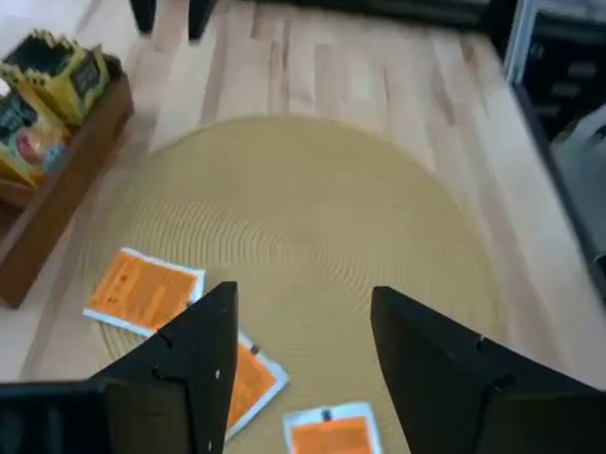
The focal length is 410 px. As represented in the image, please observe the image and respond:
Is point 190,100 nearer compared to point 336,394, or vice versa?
point 336,394

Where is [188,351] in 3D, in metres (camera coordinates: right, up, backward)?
(-0.019, -0.021, -0.066)

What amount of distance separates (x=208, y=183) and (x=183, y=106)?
114 mm

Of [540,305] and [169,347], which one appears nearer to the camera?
[169,347]

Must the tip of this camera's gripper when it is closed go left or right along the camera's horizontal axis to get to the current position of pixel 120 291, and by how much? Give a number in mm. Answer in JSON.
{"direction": "left", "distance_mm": 146}

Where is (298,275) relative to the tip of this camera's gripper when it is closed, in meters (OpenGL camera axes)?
(-0.007, -0.022, -0.250)

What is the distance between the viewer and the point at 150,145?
0.41 metres

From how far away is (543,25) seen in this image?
0.65 metres

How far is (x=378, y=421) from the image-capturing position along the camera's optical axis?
30.5cm

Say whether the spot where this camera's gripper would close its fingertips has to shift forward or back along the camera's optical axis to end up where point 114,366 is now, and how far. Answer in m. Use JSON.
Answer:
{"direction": "back", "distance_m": 0.049}

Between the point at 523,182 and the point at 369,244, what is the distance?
0.716 feet

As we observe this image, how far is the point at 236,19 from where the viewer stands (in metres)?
0.56

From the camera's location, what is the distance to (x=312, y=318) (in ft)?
1.11

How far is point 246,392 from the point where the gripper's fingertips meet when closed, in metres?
0.21

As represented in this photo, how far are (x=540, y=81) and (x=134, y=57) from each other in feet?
2.07

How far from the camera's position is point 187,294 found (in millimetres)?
325

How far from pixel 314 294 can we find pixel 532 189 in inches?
11.61

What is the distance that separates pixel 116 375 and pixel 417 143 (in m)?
0.47

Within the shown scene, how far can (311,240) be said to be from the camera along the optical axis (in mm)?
382

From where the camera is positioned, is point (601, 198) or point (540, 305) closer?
point (540, 305)

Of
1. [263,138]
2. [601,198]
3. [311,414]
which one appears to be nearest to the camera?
[311,414]

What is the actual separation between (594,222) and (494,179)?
59.84 inches

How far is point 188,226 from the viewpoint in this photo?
36.6 centimetres

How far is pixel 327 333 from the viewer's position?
335 millimetres

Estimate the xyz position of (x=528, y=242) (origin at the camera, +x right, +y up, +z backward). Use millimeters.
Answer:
(229, -16, -432)

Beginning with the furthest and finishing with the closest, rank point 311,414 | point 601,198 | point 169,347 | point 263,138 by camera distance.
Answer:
1. point 601,198
2. point 263,138
3. point 311,414
4. point 169,347

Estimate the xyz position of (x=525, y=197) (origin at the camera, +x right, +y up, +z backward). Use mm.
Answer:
(245, 33, -469)
